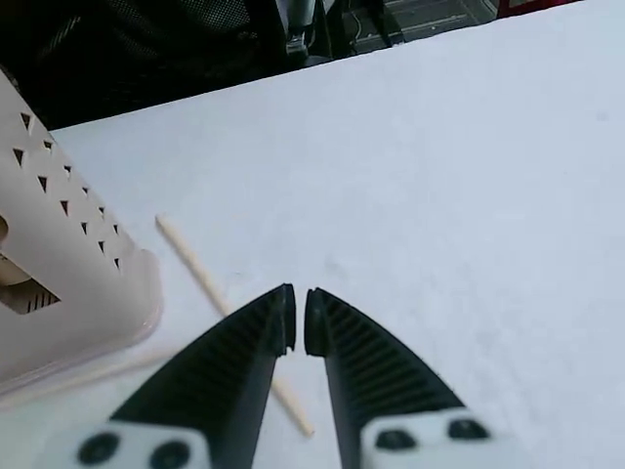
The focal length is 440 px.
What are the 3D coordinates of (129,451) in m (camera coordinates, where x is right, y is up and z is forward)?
(-0.032, -0.036, 0.073)

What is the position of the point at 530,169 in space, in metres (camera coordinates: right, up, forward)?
(0.137, 0.043, 0.290)

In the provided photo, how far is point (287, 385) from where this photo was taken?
23.4 centimetres

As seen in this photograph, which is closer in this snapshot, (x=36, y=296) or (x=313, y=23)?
(x=36, y=296)

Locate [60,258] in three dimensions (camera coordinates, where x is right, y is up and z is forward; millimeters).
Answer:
(-118, -11, 199)

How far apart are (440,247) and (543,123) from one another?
128 millimetres

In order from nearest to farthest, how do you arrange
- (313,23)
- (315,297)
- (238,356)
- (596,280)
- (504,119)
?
1. (238,356)
2. (315,297)
3. (596,280)
4. (504,119)
5. (313,23)

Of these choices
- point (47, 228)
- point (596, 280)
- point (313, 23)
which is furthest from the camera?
point (313, 23)

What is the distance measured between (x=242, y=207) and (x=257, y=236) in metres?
0.030

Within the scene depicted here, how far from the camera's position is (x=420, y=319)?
0.796 feet

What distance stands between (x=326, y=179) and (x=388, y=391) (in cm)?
23.5

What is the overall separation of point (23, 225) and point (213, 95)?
248 millimetres

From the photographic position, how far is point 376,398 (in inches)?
3.55

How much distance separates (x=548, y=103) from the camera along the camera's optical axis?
0.322m

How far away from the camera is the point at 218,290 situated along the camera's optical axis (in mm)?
275

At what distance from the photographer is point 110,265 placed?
0.751ft

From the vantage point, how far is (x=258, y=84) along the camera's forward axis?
0.393 meters

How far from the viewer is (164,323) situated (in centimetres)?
26.8

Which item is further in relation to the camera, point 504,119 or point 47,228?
point 504,119

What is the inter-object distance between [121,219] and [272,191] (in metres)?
0.114

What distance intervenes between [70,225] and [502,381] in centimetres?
21.7

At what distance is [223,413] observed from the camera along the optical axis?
8.5 cm

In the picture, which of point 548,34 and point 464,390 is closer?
point 464,390
